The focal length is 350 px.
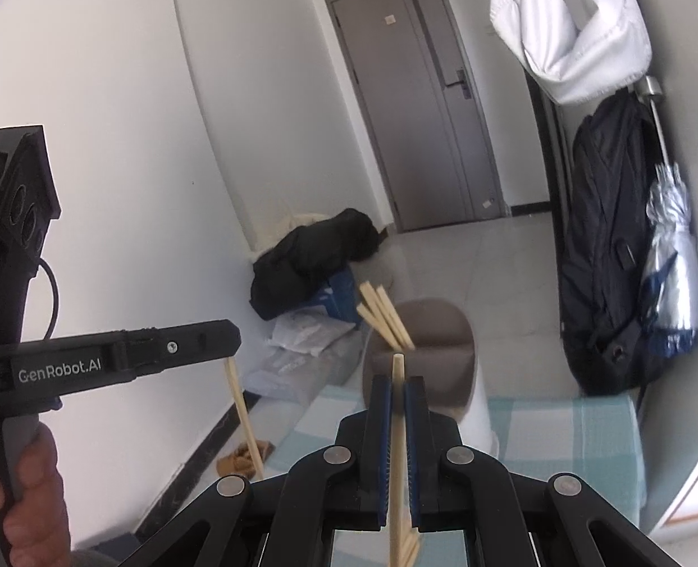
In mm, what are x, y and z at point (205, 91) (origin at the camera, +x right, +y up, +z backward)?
(-635, 805, -1219)

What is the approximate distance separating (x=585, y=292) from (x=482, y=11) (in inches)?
89.30

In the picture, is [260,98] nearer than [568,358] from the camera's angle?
No

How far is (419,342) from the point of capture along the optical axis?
32.9cm

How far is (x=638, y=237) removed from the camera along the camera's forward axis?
0.31 m

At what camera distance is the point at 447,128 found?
2174mm

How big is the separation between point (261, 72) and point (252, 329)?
50.81 inches

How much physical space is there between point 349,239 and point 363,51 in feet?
5.64

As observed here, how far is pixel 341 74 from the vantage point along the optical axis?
2.23m

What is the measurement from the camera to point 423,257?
6.846ft

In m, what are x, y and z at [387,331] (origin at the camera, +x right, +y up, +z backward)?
(0.036, -0.046, -0.330)

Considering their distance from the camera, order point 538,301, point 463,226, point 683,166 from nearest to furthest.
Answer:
point 683,166 < point 538,301 < point 463,226

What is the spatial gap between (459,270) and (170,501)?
167.4 cm

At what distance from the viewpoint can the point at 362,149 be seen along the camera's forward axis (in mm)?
2453

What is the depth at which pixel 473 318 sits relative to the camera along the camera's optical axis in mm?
1316

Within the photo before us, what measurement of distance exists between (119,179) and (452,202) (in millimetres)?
2161

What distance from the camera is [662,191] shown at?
25.9 cm

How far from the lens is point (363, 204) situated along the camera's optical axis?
2432mm

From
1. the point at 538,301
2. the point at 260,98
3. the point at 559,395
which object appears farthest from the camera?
the point at 260,98

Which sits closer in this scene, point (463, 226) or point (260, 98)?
point (260, 98)

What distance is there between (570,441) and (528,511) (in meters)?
0.32

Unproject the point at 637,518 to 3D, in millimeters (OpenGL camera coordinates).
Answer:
(244, -209, -168)

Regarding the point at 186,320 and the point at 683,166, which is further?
the point at 186,320
